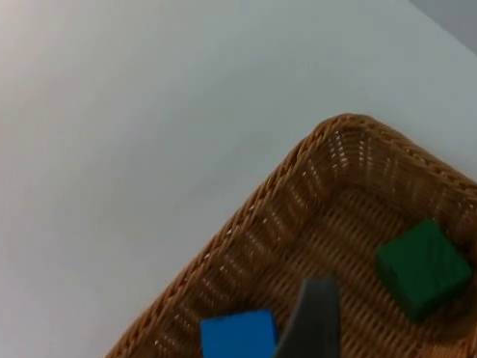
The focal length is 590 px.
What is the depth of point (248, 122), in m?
0.555
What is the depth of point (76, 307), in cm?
48.5
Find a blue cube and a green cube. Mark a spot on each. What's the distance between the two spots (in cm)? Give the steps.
Blue cube: at (239, 340), depth ≈ 39.9 cm
Green cube: at (423, 267), depth ≈ 41.2 cm
Gap in the image plane ≈ 13.6 cm
Depth gap = 41.2 - 39.9 = 1.3 cm
Total distance = √(gap in the image plane² + depth gap²) = √(13.6² + 1.3²) = 13.7 cm
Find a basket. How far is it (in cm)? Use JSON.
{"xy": [278, 187], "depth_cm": 45.0}
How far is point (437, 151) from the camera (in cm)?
52.4
